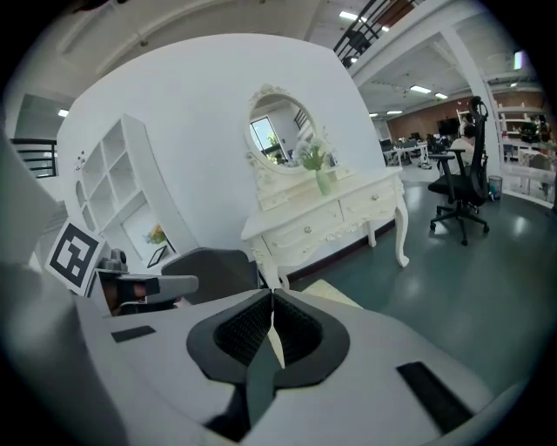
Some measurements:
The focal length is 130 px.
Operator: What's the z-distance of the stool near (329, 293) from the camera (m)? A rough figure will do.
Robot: 0.50m
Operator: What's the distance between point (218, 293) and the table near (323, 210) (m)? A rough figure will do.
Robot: 0.66m
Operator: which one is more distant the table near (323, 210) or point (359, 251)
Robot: point (359, 251)
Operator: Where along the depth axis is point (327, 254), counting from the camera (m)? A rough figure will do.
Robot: 1.20m
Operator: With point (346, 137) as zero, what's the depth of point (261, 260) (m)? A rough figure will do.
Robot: -0.27m
